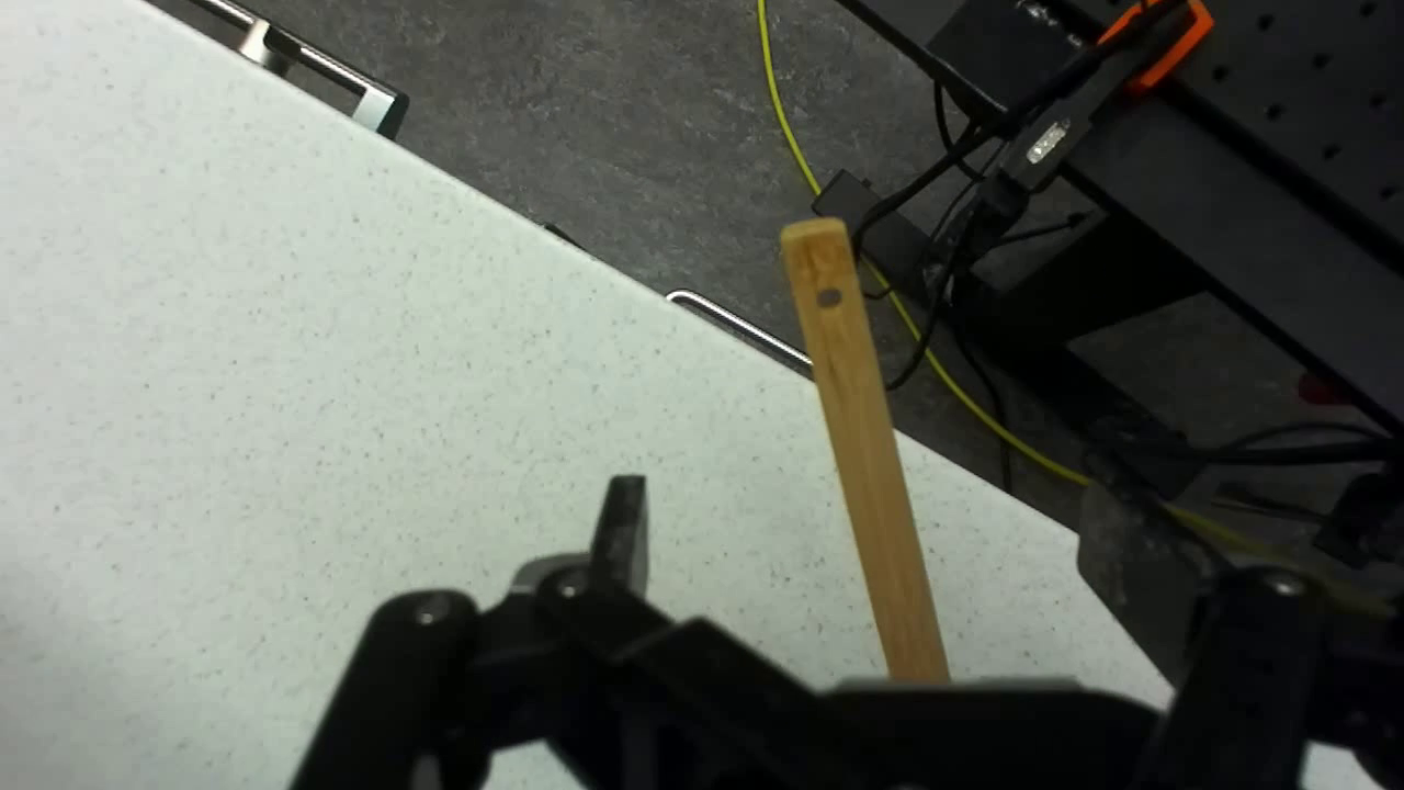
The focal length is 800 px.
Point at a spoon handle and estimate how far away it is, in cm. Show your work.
Position in the image: (865, 450)
Opposite edges: (835, 461), (897, 446)
Size in the image = sqrt((897 - 835)^2 + (461 - 446)^2) = 64 px
Real size ≈ 1.5 cm
Distance = focal length * real size / size in the image = 800 * 1.5 / 64 = 18.8 cm
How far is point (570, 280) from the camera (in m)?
0.343
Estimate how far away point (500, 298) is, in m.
0.346
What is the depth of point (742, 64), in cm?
129.3
